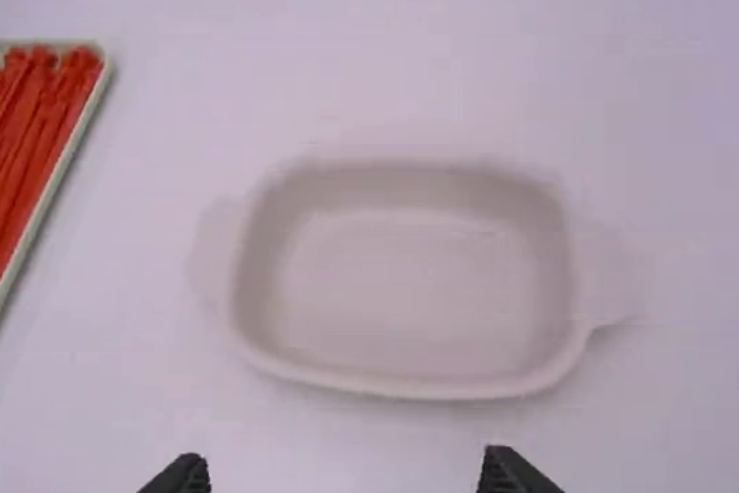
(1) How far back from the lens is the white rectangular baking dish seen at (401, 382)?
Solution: 26.9 centimetres
